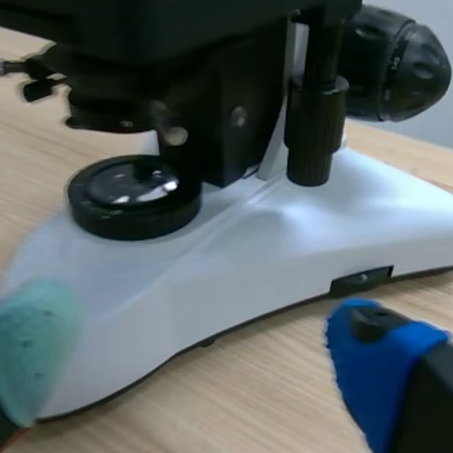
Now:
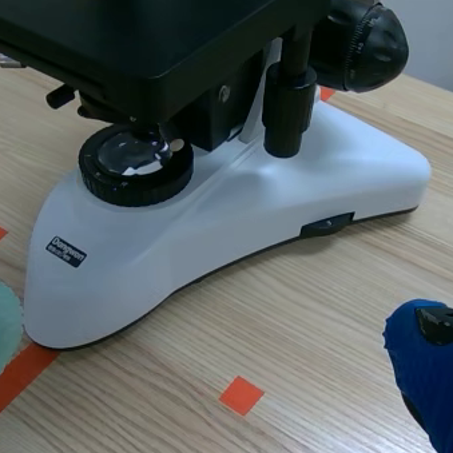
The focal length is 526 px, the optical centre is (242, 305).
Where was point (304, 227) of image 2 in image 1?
[334, 282]
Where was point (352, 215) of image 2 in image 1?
[390, 270]
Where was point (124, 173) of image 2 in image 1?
[119, 200]
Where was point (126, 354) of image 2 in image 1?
[113, 430]
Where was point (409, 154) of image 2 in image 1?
out of view
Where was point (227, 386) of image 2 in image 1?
out of view
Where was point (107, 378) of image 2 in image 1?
out of view
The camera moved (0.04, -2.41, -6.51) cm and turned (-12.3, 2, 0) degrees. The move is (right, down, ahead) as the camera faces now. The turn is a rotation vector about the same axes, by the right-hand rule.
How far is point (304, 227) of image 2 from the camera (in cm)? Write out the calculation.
Same point in image 1: (334, 282)
Lens distortion: small
Without the rotation = (334, 282) rotated by (12.3, -2, 0) degrees = (318, 166)
Parallax in y = 166 − 227 = -61 px
Pixels from centre = 166 − 305 = -139 px
Depth = (focal length × move down − pixels from centre × move ahead) / parallax = (526 × (-2.41) − (-139) × (-6.51)) / (-61) = (-1267.66 − 904.89) / (-61) = -2172.55 / (-61) = 35.6 cm
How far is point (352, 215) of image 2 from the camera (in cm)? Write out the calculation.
Same point in image 1: (390, 270)
Lens distortion: small
Without the rotation = (390, 270) rotated by (12.3, -2, 0) degrees = (376, 154)
Parallax in y = 154 − 215 = -61 px
Pixels from centre = 154 − 305 = -151 px
Depth = (focal length × move down − pixels from centre × move ahead) / parallax = (526 × (-2.41) − (-151) × (-6.51)) / (-61) = (-1267.66 − 983.01) / (-61) = -2250.67 / (-61) = 36.9 cm
